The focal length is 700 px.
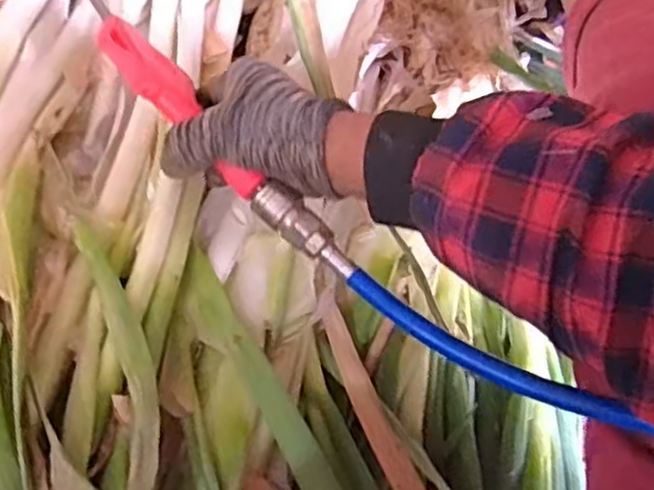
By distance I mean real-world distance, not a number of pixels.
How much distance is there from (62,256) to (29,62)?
0.13 m

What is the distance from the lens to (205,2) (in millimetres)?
532

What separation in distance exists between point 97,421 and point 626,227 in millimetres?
293

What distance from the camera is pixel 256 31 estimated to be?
1.852 feet

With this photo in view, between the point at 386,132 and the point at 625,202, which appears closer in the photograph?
the point at 625,202

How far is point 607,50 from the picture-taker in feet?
1.48

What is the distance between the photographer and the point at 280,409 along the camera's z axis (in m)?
0.47

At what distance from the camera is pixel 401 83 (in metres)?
0.65

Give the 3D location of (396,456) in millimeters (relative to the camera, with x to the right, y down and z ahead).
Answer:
(52, 154, 518)

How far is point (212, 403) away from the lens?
463 millimetres

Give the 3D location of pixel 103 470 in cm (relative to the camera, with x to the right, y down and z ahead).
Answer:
(-11.8, 12.0, 39.7)

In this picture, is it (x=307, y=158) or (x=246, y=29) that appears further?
(x=246, y=29)

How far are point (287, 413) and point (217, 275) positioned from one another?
104mm

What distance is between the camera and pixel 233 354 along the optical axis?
47.3 cm

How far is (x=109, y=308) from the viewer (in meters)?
0.43

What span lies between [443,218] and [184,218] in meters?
0.20

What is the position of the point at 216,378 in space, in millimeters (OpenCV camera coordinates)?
(-69, 85, 469)

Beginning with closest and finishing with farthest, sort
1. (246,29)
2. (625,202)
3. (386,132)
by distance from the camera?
(625,202)
(386,132)
(246,29)

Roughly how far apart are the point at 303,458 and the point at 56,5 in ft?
1.19

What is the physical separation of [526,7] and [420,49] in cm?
14.7

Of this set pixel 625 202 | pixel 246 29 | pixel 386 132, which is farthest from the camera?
pixel 246 29

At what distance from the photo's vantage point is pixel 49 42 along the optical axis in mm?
494
